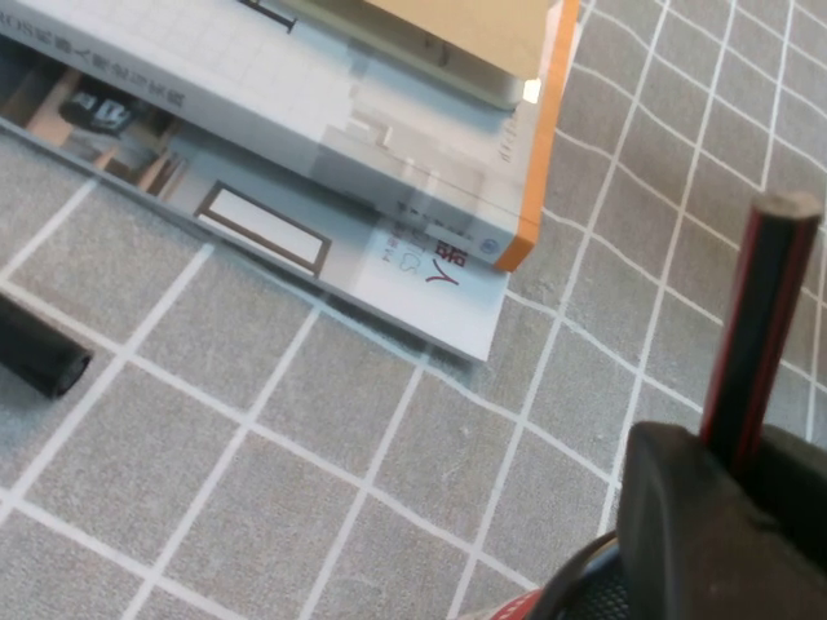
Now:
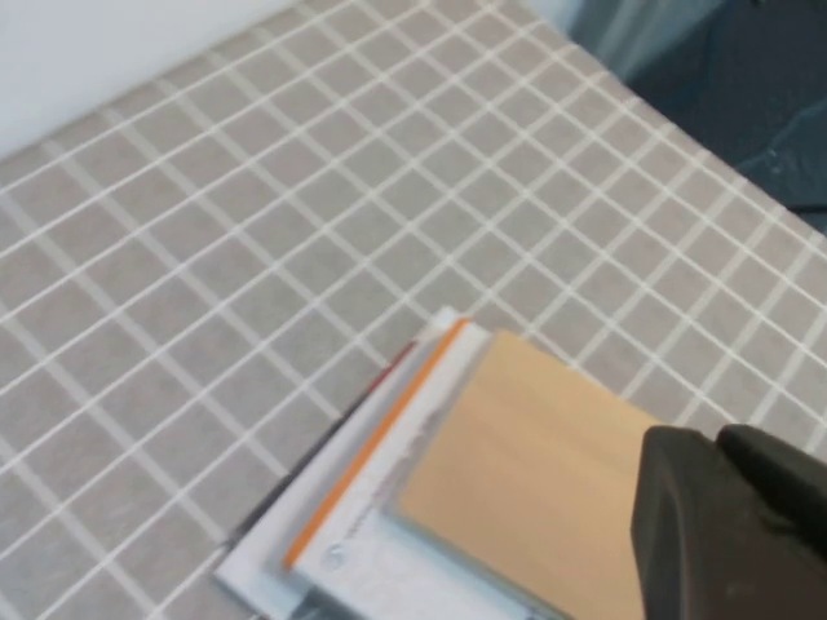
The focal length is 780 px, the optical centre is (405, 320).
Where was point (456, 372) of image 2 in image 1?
out of view
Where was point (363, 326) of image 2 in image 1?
out of view
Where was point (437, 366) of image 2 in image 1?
out of view
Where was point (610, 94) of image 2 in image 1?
out of view
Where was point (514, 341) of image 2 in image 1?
out of view
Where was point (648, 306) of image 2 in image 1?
out of view
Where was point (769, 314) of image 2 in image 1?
out of view
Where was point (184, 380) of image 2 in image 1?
out of view
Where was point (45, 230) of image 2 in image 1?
out of view
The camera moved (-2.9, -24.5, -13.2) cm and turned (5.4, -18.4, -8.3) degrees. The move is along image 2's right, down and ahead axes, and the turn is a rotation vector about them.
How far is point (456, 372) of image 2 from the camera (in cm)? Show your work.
Match in image 1: out of view, so can't triangulate
Depth by eye ≈ 48.0 cm
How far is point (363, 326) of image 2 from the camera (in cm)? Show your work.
Match in image 1: out of view, so can't triangulate
Depth by eye ≈ 51.0 cm
